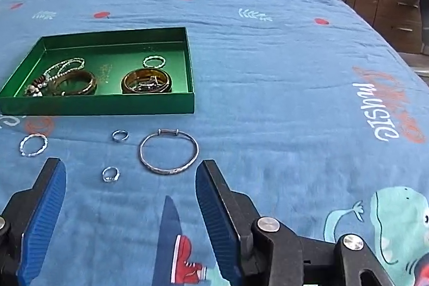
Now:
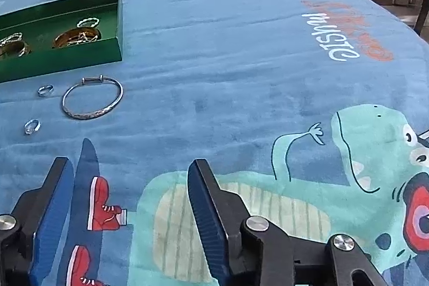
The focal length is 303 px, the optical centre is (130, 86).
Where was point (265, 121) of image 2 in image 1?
[320, 196]
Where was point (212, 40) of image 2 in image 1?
[276, 103]
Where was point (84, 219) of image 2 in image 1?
[167, 272]
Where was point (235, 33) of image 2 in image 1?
[296, 98]
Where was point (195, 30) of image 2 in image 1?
[260, 89]
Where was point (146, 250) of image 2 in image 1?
out of view
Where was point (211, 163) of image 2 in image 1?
hidden
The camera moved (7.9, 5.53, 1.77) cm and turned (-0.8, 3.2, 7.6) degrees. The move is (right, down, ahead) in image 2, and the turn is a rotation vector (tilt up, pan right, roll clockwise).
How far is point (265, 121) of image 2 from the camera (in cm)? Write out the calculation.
Same point in image 1: (320, 196)
Lens distortion: too large to triangulate
Depth ~ 26.1 cm
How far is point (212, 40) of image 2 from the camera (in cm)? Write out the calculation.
Same point in image 1: (276, 103)
Lens distortion: too large to triangulate
Depth ~ 39.9 cm
